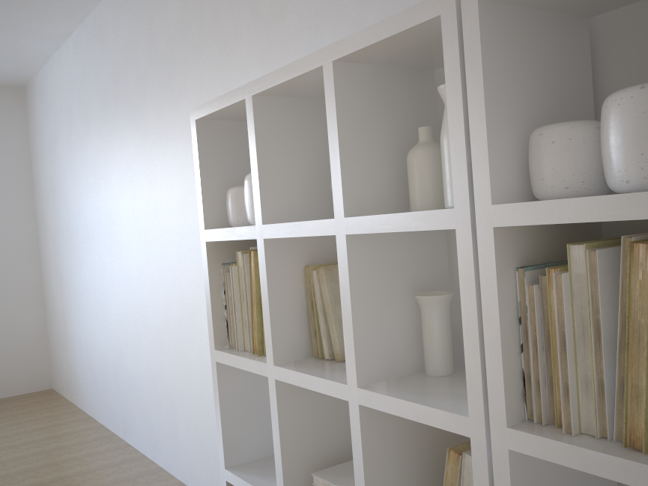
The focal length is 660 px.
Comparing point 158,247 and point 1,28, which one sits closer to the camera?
point 158,247

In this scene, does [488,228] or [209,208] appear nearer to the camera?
[488,228]

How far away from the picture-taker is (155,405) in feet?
12.6

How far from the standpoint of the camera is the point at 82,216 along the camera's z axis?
4.78 metres

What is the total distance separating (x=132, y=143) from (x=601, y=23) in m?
2.93

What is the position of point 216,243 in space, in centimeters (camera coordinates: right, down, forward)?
(-37, 0, 225)

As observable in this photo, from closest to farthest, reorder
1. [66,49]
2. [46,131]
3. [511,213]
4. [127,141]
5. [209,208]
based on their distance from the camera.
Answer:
[511,213] < [209,208] < [127,141] < [66,49] < [46,131]

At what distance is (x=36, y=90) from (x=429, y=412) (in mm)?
5313

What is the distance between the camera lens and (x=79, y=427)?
477 cm

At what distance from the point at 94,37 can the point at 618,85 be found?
365 cm

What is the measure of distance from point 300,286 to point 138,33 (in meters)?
2.23

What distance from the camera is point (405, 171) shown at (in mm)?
1688

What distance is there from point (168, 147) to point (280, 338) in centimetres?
174

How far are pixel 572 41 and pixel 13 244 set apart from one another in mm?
5704

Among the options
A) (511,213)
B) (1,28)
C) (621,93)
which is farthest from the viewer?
(1,28)

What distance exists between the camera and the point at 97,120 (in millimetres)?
4302

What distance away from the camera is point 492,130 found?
1211 mm

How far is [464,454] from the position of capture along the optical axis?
152 centimetres

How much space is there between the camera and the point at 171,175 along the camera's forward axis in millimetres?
3348

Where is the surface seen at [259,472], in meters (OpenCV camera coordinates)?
(-0.21, 0.76, 2.20)

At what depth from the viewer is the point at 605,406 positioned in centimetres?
111

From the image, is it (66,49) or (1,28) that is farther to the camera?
(66,49)

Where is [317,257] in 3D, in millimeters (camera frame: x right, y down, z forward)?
(-20, 43, 2007)
